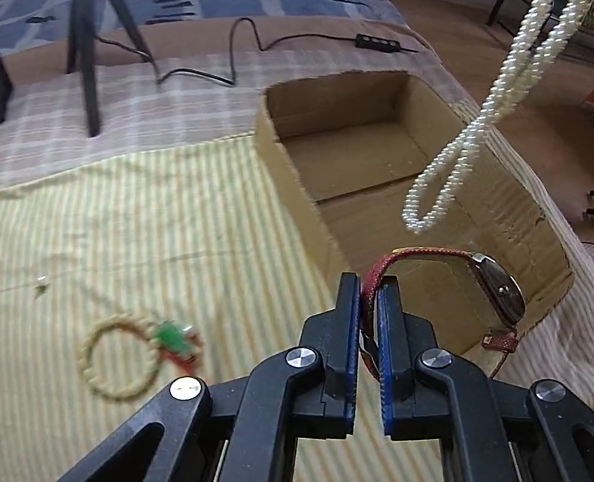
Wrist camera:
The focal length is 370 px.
The estimated depth of point (578, 41) from the camera is 170.6 cm.
The striped yellow cloth at pixel (65, 245) has a depth from the camera of 25.4 cm.
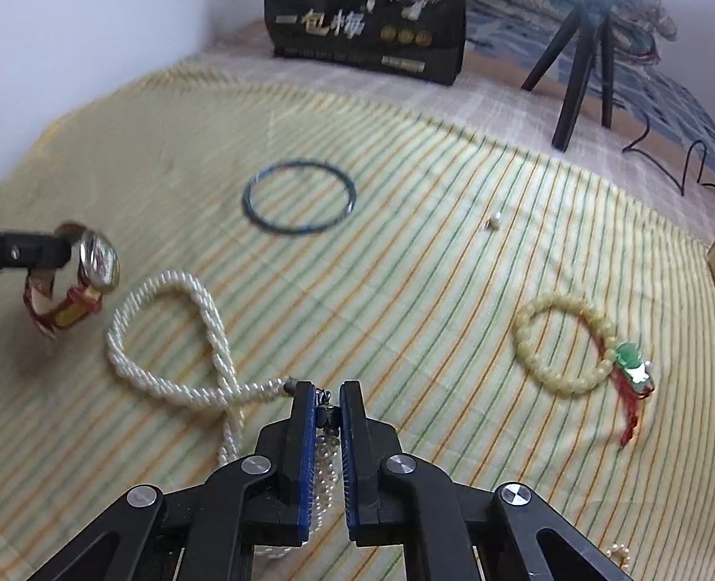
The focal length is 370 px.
The estimated depth of point (541, 212) from the camera is 22.6 cm.
Point (595, 450) has a depth from the camera of 13.3 cm.
